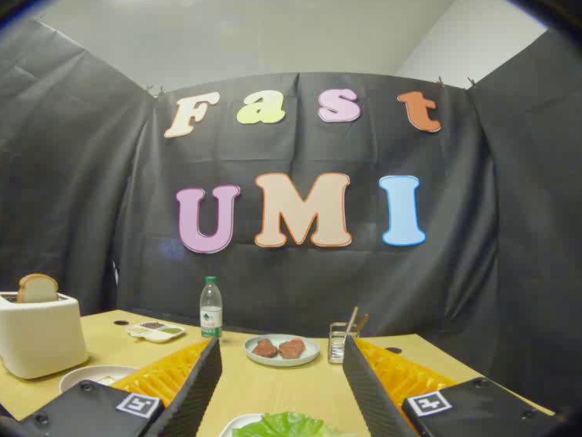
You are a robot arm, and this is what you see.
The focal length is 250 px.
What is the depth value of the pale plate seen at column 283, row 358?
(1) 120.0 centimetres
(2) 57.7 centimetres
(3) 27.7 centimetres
2

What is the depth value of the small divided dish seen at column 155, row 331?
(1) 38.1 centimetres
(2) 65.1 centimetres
2

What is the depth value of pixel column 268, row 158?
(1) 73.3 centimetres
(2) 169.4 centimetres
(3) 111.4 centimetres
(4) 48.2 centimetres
3

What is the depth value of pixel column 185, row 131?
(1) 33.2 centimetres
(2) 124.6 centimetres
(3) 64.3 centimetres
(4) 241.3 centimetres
2

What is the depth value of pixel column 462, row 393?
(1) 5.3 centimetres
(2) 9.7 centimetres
1

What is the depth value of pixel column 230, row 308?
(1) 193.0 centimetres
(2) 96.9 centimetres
2

